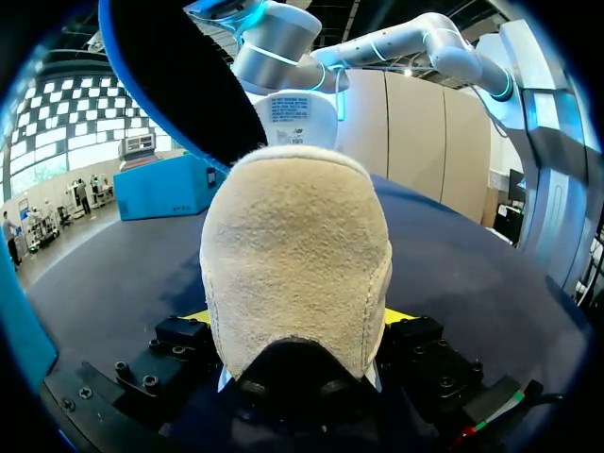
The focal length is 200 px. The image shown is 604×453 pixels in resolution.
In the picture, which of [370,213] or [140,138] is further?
[140,138]

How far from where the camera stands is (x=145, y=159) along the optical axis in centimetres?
227.3

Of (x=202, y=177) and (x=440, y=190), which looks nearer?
(x=202, y=177)

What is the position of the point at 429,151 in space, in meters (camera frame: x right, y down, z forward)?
(1.541, -0.950, 1.877)

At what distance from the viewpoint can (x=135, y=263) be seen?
0.215 metres

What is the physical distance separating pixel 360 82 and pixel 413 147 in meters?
0.965

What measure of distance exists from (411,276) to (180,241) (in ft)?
1.096

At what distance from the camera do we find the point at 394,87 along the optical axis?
1.645 meters

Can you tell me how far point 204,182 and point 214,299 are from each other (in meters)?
0.458

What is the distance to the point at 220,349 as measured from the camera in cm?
6.1

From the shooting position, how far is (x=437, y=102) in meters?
1.602

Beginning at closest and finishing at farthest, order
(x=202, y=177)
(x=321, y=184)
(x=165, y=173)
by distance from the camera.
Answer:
(x=321, y=184), (x=165, y=173), (x=202, y=177)

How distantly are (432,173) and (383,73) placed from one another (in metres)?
1.335

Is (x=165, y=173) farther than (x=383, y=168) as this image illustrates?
No

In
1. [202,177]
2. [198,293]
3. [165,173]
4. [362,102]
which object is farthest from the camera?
[362,102]

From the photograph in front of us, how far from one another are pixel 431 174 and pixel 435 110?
2.676 ft

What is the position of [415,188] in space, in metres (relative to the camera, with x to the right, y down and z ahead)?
(1.390, -0.518, 2.085)

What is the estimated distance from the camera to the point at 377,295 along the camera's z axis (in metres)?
0.062

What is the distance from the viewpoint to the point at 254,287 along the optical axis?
5.8 centimetres

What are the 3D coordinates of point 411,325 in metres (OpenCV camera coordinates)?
(0.049, 0.042, 0.071)

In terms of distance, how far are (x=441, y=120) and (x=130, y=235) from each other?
2829 mm

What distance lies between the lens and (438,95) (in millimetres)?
1559

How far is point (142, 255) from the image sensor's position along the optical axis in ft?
0.785
